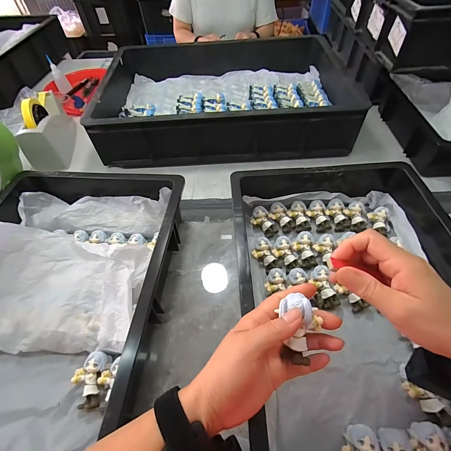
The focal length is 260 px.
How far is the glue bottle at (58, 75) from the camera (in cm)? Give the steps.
Edge pixels: (46, 54), (67, 93)
Real span ≈ 13.8 cm
Span in the image = sqrt((67 - 46)^2 + (93 - 54)^2) = 44 px
Depth = focal length * real span / span in the image = 260 * 13.8 / 44 = 81.5 cm
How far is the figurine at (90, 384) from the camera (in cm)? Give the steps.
Edge pixels: (96, 350), (80, 409)
Real span ≈ 7.8 cm
Span in the image = sqrt((96 - 80)^2 + (409 - 350)^2) = 61 px
Depth = focal length * real span / span in the image = 260 * 7.8 / 61 = 33.2 cm
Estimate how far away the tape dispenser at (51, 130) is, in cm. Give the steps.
Edge pixels: (46, 91), (46, 171)
Real span ≈ 19.2 cm
Span in the image = 171 - 91 = 80 px
Depth = focal length * real span / span in the image = 260 * 19.2 / 80 = 62.4 cm
